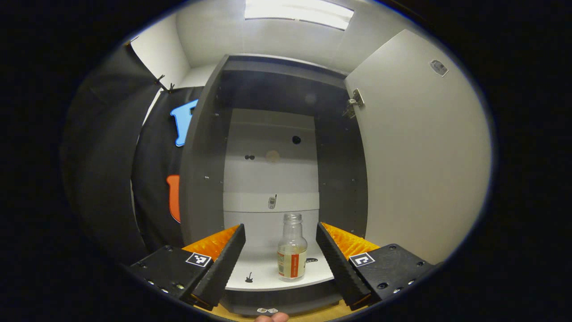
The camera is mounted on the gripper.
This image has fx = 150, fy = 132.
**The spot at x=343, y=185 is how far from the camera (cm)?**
about 36.2 centimetres

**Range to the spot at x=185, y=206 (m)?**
about 0.160 metres

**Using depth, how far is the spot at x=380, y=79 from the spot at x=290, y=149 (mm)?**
about 390 millimetres

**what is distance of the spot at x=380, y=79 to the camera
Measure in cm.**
about 21.3 centimetres

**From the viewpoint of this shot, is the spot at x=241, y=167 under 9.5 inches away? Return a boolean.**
false

